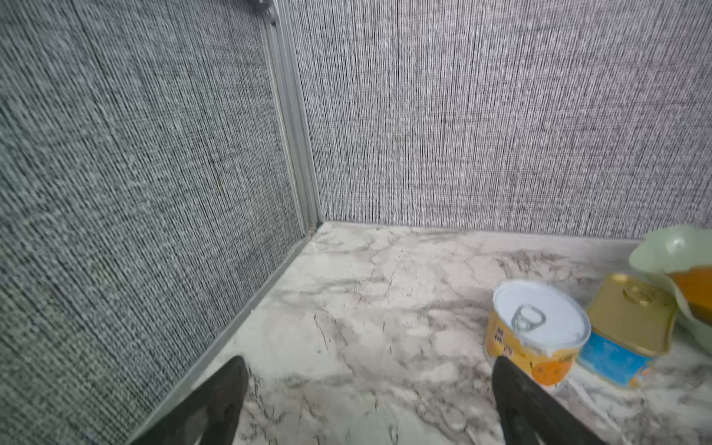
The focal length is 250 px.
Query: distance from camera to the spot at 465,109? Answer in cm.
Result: Roughly 42.5 cm.
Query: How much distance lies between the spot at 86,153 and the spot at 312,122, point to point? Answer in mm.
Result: 326 mm or so.
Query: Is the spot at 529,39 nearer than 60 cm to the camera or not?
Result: Yes
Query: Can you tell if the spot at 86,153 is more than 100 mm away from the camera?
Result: Yes
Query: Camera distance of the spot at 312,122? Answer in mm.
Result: Somewhere near 487 mm.
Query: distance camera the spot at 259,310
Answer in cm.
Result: Somewhere near 32.5 cm.
